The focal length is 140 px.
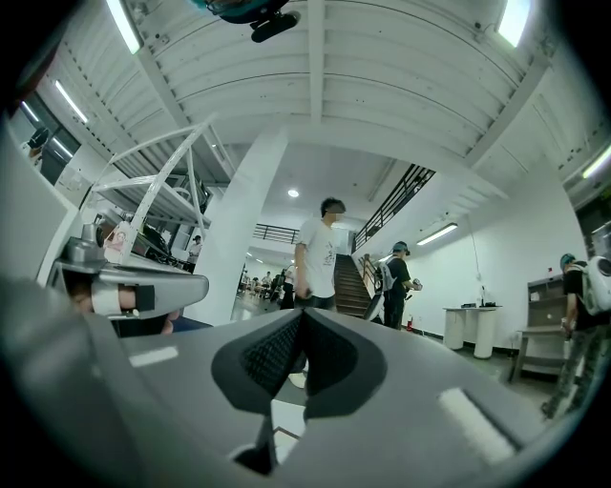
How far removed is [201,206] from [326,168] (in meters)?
5.208

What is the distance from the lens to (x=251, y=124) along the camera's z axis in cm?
144.7

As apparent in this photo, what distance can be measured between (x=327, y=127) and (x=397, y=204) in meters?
3.199

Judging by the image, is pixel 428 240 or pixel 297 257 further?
pixel 428 240

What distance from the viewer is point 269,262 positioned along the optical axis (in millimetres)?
6546

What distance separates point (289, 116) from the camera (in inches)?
54.35

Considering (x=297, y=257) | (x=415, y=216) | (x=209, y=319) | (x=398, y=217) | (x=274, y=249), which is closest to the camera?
(x=209, y=319)

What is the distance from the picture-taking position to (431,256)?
2995 mm

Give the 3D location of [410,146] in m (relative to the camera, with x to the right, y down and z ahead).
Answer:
(1.218, -1.075, 1.268)

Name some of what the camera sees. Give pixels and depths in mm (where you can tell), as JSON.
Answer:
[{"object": "white column", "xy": [235, 239], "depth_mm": 951}, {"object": "staircase", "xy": [347, 280]}]

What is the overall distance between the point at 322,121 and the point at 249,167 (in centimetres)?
100.0

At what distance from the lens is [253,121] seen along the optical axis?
1.435 metres

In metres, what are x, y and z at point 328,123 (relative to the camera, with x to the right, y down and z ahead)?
(0.262, -1.282, 1.330)

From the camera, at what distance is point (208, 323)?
0.745 metres

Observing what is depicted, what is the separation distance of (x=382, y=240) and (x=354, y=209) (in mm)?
3043

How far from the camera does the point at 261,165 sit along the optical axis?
43.04 inches

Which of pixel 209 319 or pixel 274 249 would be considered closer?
pixel 209 319

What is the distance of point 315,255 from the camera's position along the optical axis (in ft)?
4.219
